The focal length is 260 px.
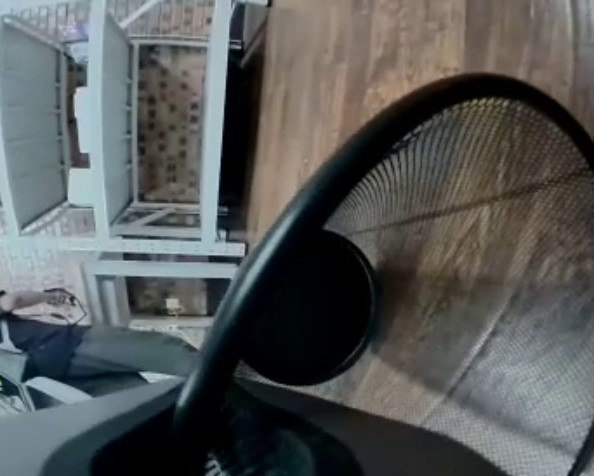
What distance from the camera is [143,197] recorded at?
1.319 metres

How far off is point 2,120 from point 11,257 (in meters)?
1.258

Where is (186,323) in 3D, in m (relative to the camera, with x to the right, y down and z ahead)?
(-0.759, 0.618, 1.680)

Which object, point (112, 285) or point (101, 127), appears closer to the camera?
point (101, 127)

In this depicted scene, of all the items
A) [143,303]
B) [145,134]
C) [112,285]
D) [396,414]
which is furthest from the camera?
[143,303]

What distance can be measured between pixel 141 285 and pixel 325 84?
5.450ft

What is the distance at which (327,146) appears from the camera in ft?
1.552

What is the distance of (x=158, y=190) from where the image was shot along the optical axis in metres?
1.342

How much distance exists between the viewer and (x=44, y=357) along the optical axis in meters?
0.644

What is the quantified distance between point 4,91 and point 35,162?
39.0 centimetres

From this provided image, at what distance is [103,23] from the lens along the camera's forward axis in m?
0.559

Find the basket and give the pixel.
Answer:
[487, 275]

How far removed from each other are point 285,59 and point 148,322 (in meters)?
1.765

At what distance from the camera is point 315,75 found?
50.2 centimetres

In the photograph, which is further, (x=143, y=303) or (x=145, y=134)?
(x=143, y=303)

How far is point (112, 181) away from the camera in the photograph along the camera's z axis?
0.855m

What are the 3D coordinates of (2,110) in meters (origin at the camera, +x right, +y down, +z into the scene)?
(-0.995, -0.501, 0.504)

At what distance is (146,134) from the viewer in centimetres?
121.1
